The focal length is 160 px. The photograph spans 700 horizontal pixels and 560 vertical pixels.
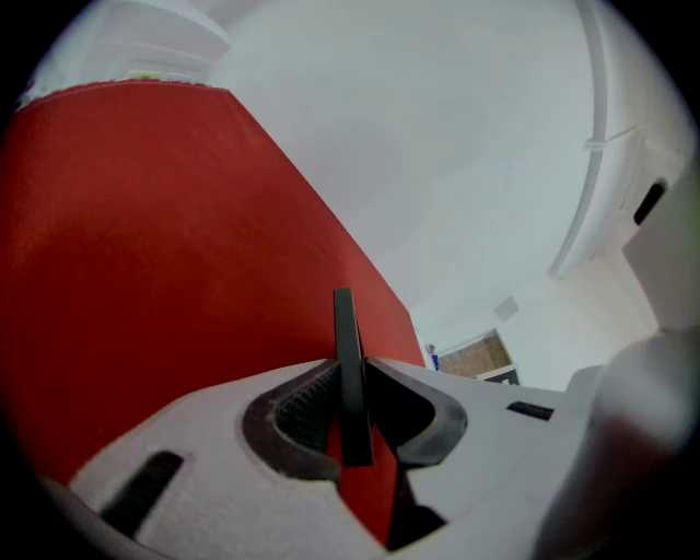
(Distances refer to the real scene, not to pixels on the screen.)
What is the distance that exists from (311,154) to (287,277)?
34.0cm

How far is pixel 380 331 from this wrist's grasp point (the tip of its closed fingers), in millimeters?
290

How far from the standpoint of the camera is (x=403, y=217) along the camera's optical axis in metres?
0.497

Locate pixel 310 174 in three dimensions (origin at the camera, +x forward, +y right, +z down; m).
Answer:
(0.375, -0.105, -0.269)

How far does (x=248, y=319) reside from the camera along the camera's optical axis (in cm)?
12.2

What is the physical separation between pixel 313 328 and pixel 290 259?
0.092m

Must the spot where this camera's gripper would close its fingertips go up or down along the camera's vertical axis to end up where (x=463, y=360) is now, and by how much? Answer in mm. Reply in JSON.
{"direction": "down", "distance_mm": 770}

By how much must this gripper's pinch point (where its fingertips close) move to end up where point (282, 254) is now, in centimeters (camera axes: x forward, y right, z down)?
(8.7, -9.3, -8.5)

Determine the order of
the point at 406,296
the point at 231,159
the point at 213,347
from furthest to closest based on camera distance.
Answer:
the point at 406,296
the point at 231,159
the point at 213,347

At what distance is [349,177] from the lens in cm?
39.5

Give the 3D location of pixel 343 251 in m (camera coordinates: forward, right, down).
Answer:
(0.401, -0.017, -0.070)

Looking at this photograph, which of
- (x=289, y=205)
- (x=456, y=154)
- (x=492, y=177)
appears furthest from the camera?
(x=492, y=177)

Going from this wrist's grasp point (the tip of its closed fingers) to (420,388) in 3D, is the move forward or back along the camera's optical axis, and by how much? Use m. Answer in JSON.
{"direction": "back", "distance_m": 0.045}

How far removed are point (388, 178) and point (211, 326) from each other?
1.584 feet

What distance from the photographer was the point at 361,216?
0.483 meters

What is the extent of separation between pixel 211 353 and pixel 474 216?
0.749 m

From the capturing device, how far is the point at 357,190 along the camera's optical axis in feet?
1.392

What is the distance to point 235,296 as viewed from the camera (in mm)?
120

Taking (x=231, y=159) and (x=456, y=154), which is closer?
(x=231, y=159)

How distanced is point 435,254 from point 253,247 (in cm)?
65.8

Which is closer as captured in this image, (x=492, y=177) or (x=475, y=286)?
(x=492, y=177)

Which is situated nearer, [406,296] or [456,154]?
[456,154]

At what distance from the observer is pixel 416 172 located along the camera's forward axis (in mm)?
394

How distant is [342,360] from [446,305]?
42.46 inches

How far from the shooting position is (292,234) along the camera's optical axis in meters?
0.233

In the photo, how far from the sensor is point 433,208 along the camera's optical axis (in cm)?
48.1

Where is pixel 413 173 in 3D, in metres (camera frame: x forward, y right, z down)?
(0.397, 0.175, -0.295)
